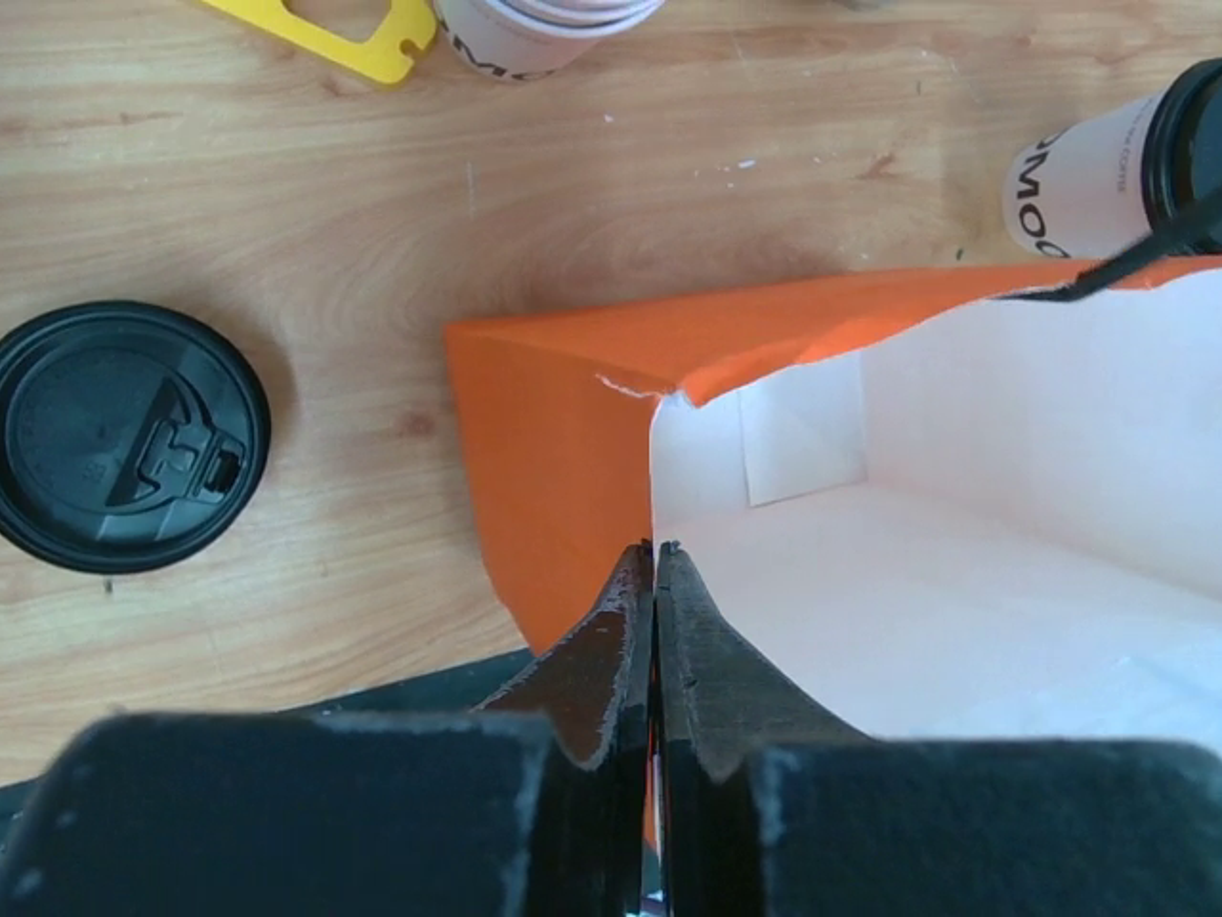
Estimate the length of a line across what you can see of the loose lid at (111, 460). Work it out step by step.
Physical size ~ 9.4 cm
Edges: (111, 302), (111, 574)
Size in pixels = 574 - 302 = 272 px
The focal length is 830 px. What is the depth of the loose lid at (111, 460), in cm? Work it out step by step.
Distance from the camera = focal length * physical size / size in pixels = 830 * 9.4 / 272 = 28.7 cm
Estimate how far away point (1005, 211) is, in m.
0.449
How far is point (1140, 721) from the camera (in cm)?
23.0
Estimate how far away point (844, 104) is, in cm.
40.9
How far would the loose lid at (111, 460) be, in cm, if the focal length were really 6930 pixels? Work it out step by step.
Distance from the camera = focal length * physical size / size in pixels = 6930 * 9.4 / 272 = 239.5 cm
